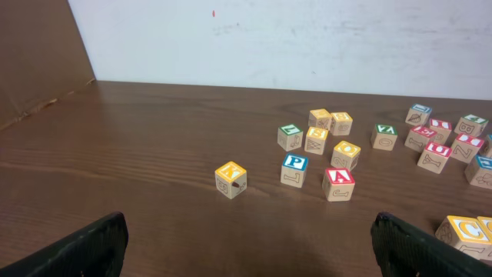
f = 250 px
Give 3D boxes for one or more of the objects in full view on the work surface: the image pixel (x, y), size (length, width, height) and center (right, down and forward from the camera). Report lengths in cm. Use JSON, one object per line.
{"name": "wooden alphabet block", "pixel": [338, 185], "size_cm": [3.1, 2.5, 3.1], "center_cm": [11.5, 6.1, 31.4]}
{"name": "wooden alphabet block", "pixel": [231, 178], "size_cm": [3.1, 3.1, 3.1], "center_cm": [-2.0, 5.6, 32.5]}
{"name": "wooden alphabet block", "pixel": [294, 169], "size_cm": [3.2, 3.0, 3.1], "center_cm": [6.7, 4.5, 33.8]}

